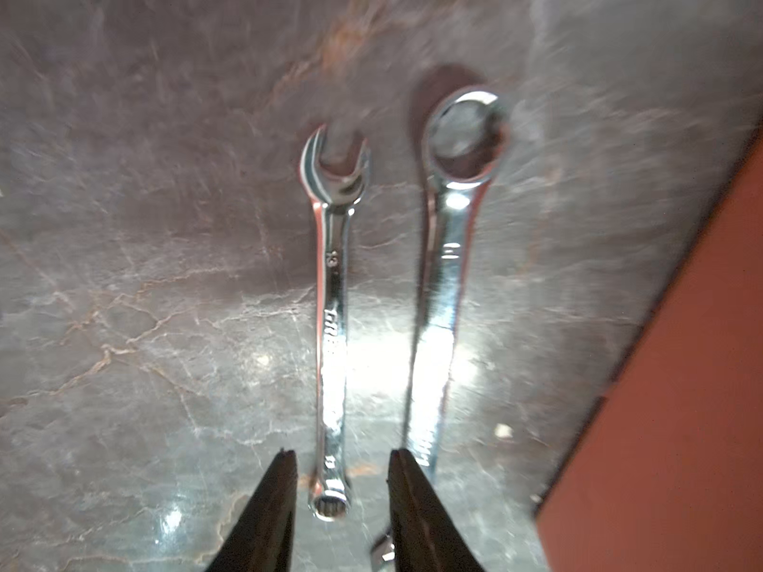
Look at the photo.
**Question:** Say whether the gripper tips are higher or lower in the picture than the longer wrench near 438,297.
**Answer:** Lower

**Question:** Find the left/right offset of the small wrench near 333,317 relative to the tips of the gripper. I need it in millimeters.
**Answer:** 4 millimetres to the left

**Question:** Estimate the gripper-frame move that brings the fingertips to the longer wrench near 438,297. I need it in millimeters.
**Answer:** 38 millimetres to the right, then 25 millimetres up, then 51 millimetres forward

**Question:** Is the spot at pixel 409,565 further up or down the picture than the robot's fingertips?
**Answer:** Down

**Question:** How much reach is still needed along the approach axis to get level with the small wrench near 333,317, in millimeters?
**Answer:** About 52 millimetres

